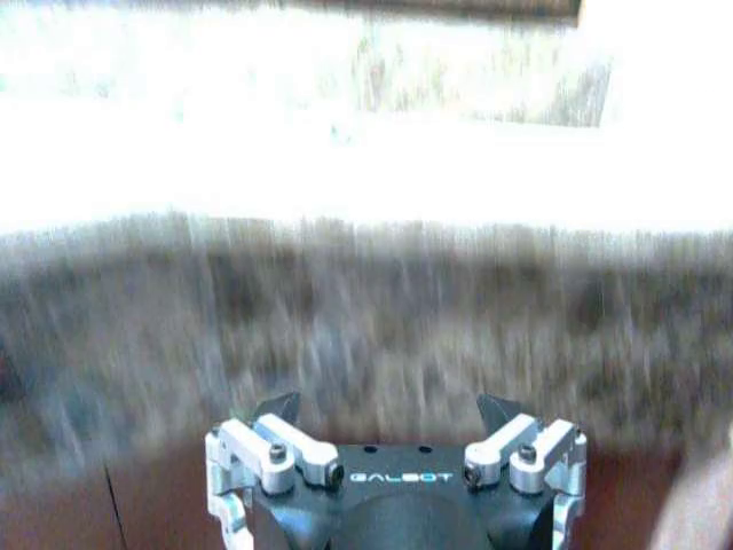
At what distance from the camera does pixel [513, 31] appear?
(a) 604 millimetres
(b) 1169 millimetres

a

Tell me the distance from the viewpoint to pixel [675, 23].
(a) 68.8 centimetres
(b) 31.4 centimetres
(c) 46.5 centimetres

c

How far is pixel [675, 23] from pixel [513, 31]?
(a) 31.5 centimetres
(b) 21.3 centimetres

b

